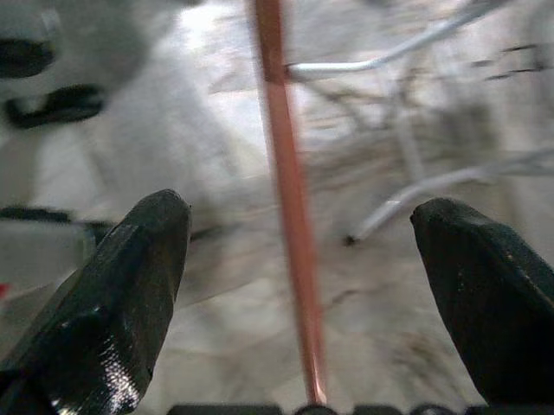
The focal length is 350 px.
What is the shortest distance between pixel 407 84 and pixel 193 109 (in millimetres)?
629

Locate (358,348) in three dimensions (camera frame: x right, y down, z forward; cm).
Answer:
(21.3, 38.1, 92.6)

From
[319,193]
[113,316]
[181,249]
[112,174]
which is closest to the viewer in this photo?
[113,316]

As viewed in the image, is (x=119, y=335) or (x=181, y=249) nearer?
(x=119, y=335)

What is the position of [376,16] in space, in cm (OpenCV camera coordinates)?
(28.7, -54.2, 101.6)

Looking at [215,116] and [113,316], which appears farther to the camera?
[215,116]

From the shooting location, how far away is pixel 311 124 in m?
0.925

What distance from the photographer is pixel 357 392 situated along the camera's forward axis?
3.007 ft

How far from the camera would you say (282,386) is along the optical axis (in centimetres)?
87.0

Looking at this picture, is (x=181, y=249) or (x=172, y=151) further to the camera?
(x=172, y=151)

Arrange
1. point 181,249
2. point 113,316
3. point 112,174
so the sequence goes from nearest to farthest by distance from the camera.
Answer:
point 113,316 → point 181,249 → point 112,174

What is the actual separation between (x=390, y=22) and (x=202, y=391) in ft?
3.664

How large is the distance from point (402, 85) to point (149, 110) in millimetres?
706

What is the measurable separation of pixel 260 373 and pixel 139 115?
0.672 metres

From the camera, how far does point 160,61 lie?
818mm

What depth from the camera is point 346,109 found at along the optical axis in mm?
961

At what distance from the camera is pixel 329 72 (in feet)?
3.066

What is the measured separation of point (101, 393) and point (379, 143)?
1003mm

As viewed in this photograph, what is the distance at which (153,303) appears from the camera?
0.073m

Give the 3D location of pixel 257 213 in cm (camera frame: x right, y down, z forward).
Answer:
(-5.0, 2.4, 87.0)

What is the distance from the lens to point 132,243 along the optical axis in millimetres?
69

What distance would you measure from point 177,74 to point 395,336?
88.1 cm

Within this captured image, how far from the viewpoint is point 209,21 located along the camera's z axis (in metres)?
0.860
